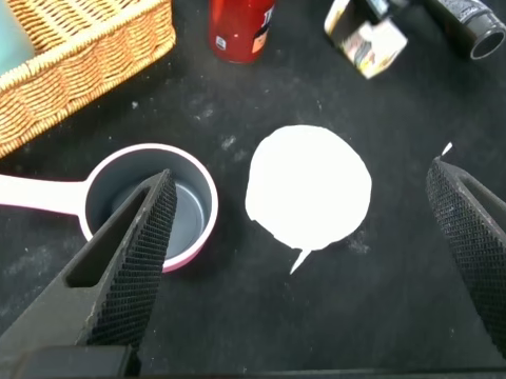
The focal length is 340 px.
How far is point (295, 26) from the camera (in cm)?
38.0
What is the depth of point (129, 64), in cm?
29.8
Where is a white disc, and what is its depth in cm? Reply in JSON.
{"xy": [310, 190], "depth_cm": 27.6}
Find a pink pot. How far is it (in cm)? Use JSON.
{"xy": [190, 219], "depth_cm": 27.8}
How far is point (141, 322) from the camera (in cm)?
9.1
